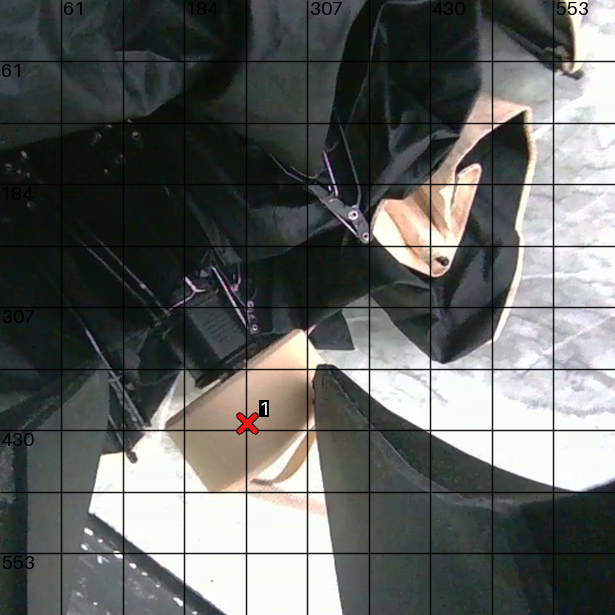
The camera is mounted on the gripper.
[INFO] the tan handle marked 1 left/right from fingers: 1.0cm to the right
